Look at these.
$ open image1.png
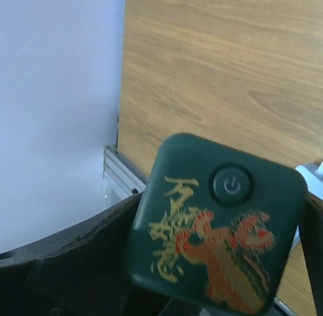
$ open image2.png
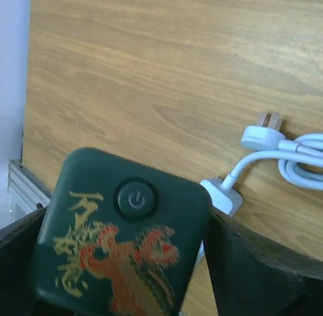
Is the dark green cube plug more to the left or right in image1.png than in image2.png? right
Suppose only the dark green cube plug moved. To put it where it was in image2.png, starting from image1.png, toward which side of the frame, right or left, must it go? left
